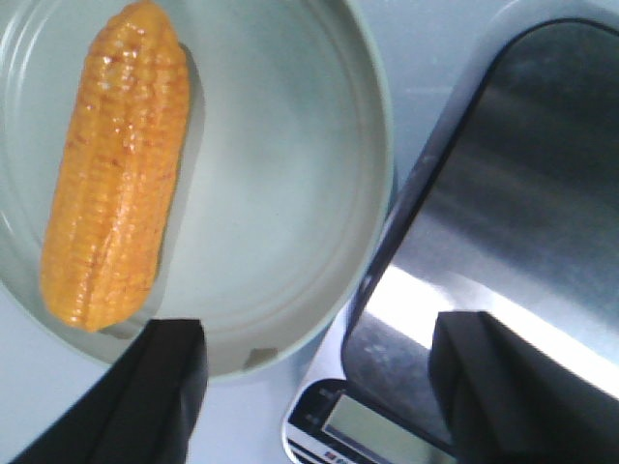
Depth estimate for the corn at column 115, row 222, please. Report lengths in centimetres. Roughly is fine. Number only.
18
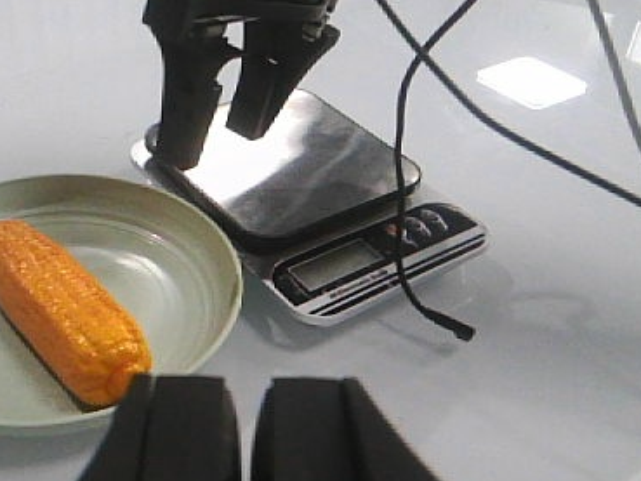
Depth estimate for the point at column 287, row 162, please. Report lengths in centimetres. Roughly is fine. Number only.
53
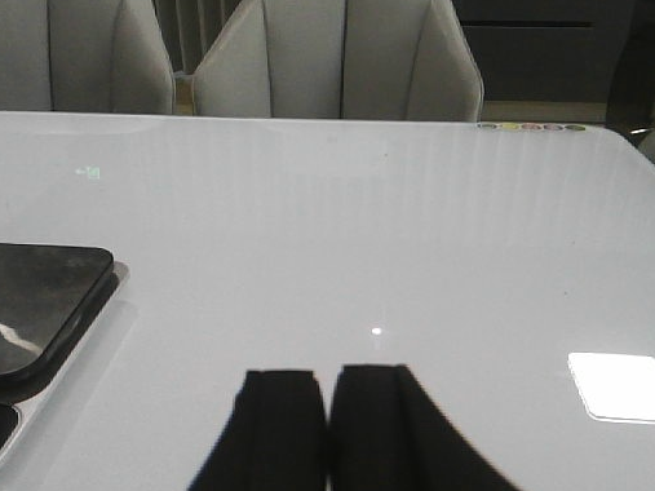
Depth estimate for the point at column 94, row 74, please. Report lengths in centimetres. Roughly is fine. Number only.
113
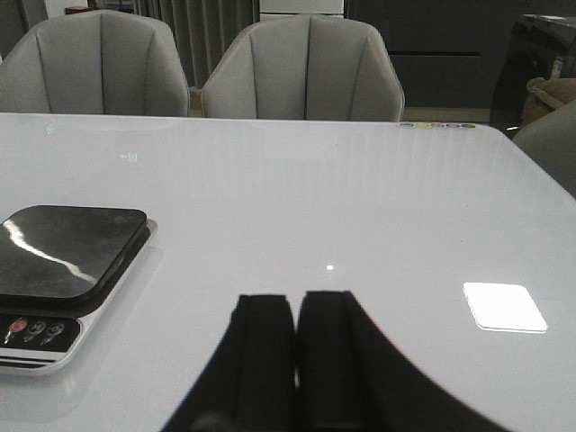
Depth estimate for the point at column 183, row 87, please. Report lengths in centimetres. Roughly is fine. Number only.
105
